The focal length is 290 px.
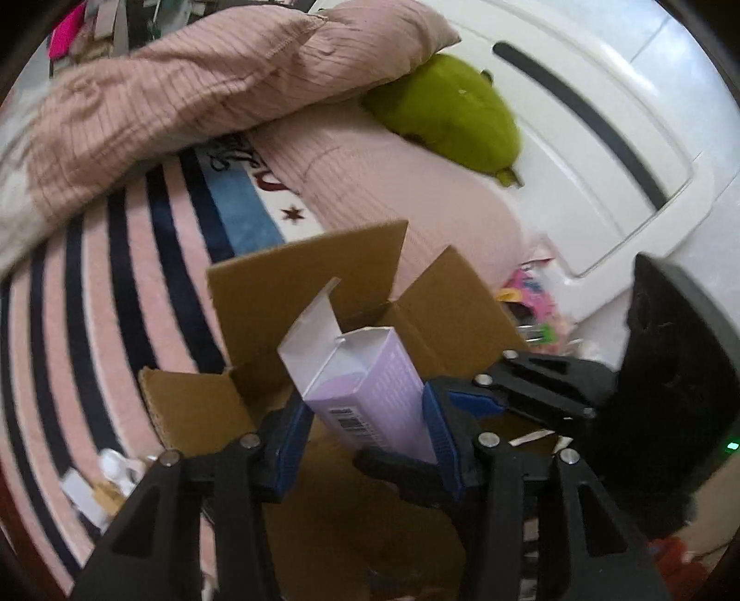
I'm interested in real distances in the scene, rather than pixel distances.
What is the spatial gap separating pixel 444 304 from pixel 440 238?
0.166m

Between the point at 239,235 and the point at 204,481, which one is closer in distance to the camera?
the point at 204,481

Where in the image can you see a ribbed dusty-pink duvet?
(194, 93)

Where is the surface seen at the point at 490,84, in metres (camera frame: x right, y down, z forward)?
(0.249, -0.469, 0.401)

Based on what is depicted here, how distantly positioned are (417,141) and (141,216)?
0.503m

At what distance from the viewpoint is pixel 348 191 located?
1.168 ft

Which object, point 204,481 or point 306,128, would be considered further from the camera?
point 306,128

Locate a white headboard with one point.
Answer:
(601, 153)

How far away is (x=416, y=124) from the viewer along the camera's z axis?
1.444 ft

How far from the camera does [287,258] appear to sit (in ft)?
0.433

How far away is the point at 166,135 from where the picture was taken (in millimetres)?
229

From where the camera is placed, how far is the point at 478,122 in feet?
1.303

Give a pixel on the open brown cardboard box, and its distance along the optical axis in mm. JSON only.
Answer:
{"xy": [296, 287], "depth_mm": 148}

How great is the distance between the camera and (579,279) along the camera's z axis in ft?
1.620

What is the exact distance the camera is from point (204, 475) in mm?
62

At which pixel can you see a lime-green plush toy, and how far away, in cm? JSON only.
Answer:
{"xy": [453, 116], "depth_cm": 39.9}

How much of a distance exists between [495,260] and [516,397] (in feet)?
0.994

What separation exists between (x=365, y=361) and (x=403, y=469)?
42 millimetres

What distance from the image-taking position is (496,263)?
0.381 m

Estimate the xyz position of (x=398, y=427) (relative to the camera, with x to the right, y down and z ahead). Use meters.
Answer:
(0.011, 0.041, 0.097)

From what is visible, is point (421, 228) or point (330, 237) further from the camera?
point (421, 228)
